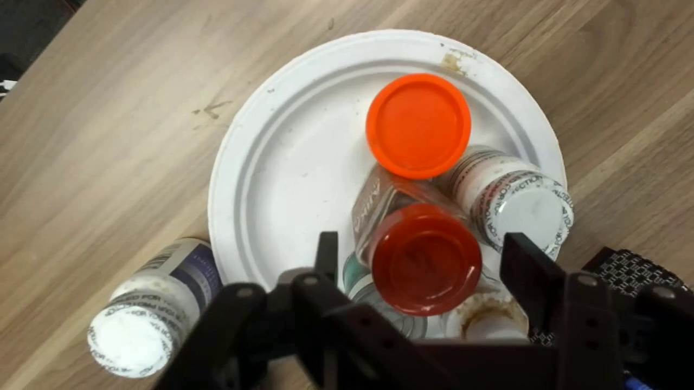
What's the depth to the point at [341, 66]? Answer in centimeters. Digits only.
21.8
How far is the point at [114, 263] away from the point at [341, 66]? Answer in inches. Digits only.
7.7
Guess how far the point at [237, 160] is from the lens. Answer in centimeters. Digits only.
22.8
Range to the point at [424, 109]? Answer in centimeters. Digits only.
18.7
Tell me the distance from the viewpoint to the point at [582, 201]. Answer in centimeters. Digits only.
26.3
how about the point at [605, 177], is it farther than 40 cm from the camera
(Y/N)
N.
